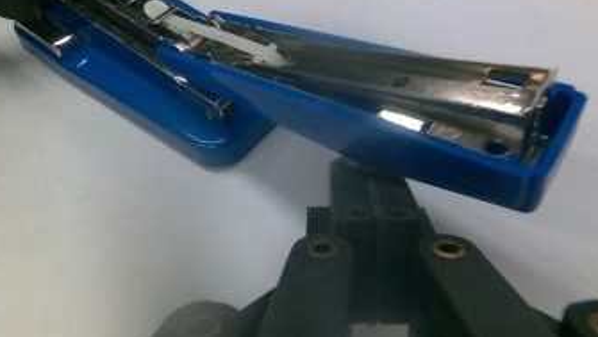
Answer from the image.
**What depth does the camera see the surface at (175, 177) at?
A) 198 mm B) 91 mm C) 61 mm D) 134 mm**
D)

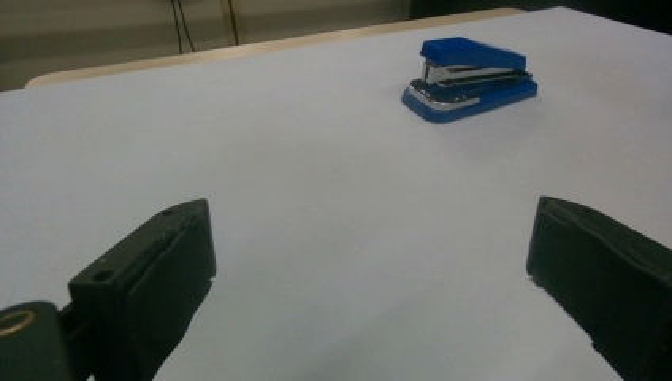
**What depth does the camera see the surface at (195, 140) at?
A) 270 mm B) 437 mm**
A)

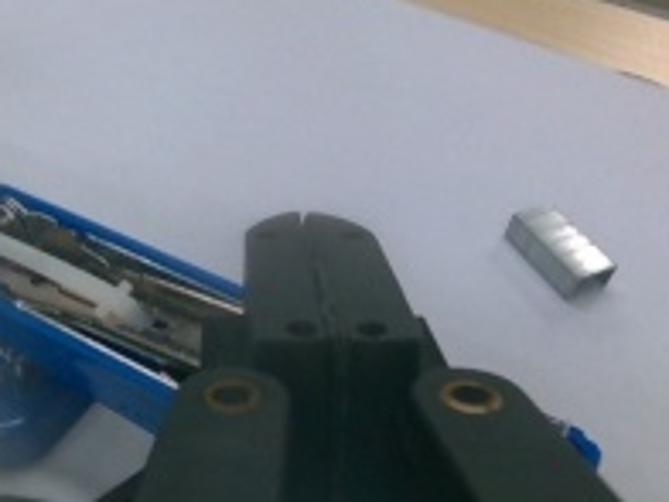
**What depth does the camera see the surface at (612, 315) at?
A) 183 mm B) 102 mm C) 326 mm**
A)

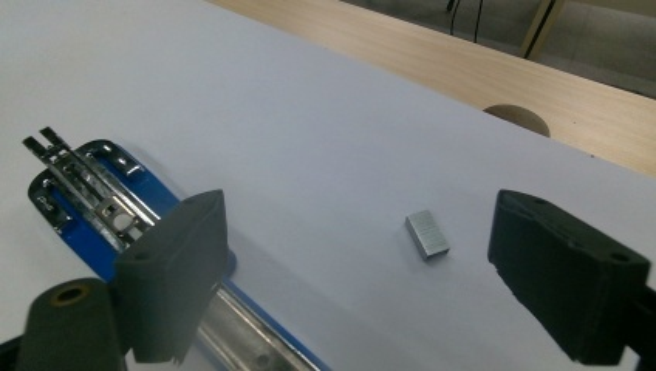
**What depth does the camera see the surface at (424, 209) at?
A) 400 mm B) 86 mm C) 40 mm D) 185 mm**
D)

